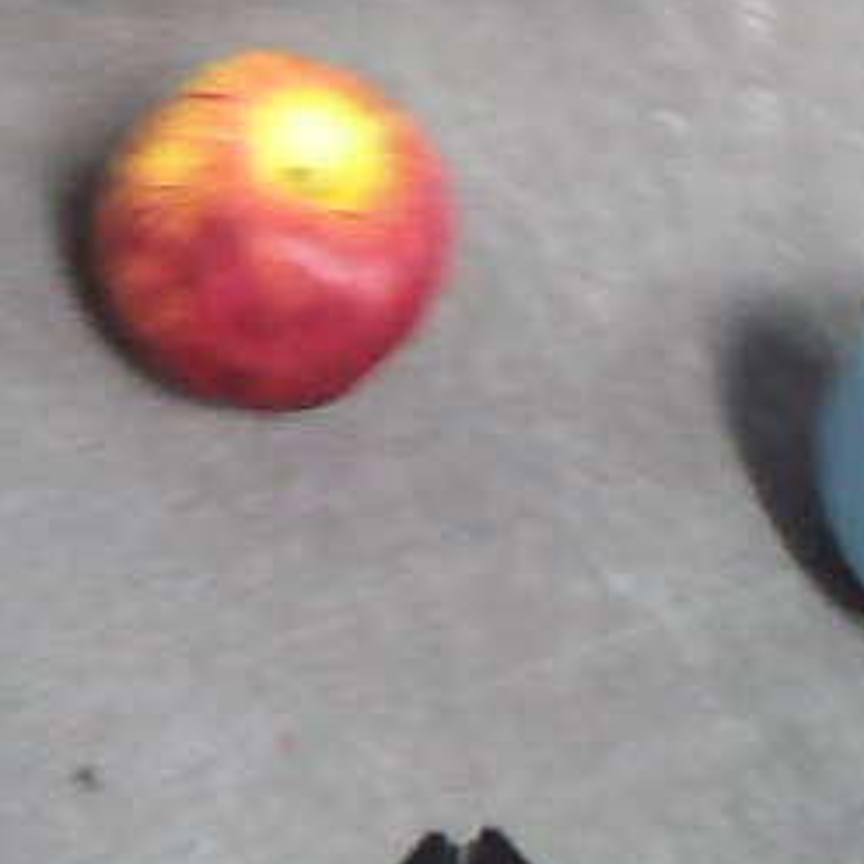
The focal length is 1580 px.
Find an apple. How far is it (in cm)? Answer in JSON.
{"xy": [274, 208], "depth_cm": 32.1}
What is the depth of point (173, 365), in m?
0.35
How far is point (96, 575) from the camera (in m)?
0.34
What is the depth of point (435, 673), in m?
0.37
